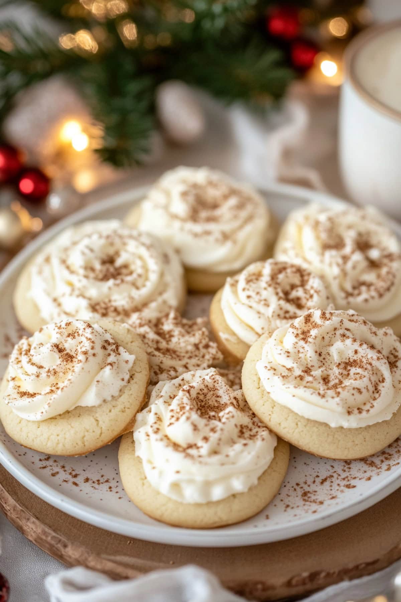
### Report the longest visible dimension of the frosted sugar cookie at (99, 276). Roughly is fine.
3in

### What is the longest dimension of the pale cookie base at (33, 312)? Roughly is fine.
3in

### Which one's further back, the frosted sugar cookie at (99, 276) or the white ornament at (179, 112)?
the white ornament

